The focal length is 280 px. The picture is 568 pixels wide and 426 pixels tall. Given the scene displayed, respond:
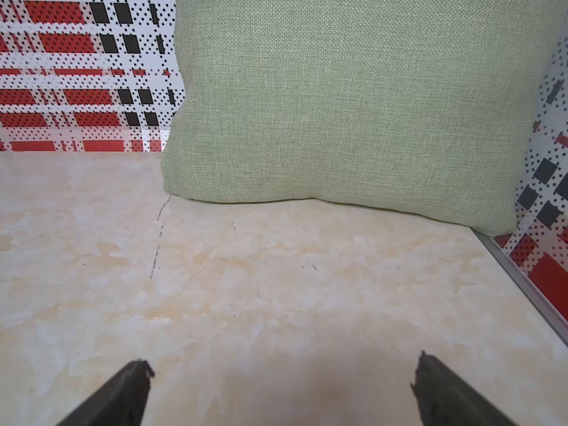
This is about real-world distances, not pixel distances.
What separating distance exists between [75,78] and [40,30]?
0.061 meters

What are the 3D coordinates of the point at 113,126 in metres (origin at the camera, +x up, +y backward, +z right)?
(0.133, -0.461, -0.283)

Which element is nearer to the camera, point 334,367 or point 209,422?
point 209,422

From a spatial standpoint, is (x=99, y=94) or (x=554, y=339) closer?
(x=554, y=339)

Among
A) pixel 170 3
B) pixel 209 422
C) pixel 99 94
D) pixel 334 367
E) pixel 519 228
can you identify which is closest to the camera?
pixel 209 422

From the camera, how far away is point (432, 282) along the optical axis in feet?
0.889

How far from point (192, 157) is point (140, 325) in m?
0.161

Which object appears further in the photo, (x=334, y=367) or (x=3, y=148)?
(x=3, y=148)

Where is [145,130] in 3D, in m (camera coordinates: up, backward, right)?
(0.127, -0.467, -0.232)

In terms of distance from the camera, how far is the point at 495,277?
0.279m

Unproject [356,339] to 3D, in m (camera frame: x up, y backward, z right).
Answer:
(-0.095, -0.222, 0.058)

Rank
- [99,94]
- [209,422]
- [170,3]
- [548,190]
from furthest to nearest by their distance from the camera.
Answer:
[99,94], [170,3], [548,190], [209,422]

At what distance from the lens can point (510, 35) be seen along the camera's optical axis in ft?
0.809

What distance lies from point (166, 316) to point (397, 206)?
260 millimetres

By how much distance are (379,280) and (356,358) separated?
81mm

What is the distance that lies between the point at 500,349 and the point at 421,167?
0.523 ft

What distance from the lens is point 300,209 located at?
0.349 metres

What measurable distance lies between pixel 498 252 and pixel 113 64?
21.68 inches

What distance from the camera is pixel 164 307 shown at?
23.5 cm

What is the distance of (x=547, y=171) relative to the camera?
31.5 cm

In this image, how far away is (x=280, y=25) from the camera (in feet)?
0.793

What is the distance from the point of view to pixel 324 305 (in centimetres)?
24.5

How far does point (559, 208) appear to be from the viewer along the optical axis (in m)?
0.302
